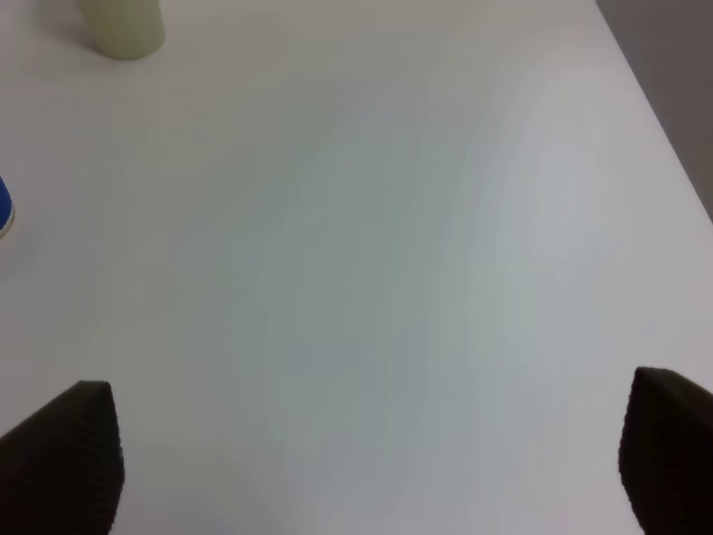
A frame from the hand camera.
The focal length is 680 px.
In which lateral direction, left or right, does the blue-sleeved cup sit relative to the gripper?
left
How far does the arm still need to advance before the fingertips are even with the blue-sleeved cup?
28.6 centimetres
